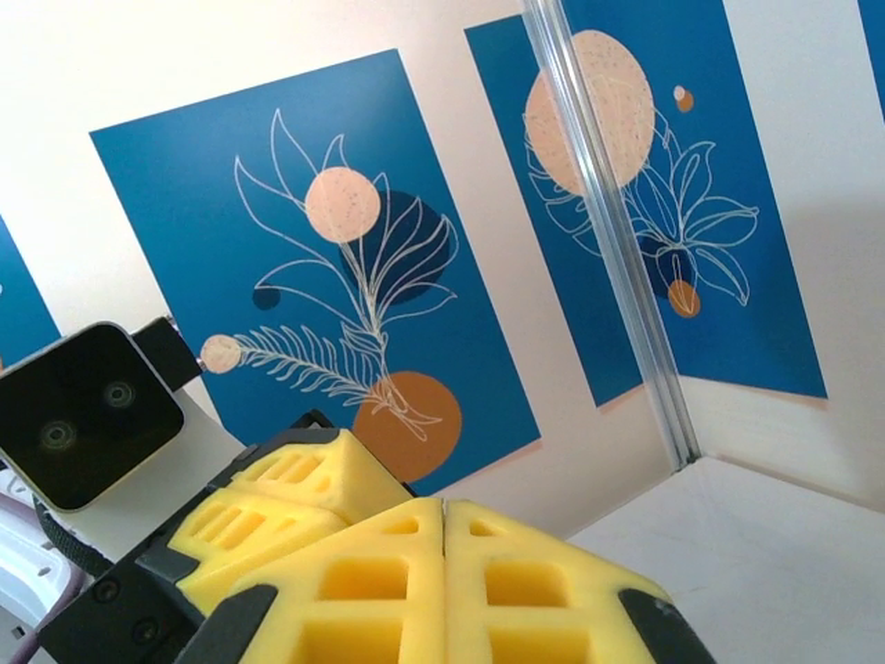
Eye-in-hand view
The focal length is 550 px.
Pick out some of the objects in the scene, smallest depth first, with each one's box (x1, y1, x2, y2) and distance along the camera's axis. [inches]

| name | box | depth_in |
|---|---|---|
| black camera | [0, 322, 184, 512] | 6.0 |
| blue botanical poster | [469, 0, 827, 401] | 27.0 |
| blue botanical poster | [93, 51, 539, 492] | 28.8 |
| clear plastic tube | [524, 0, 700, 470] | 31.7 |

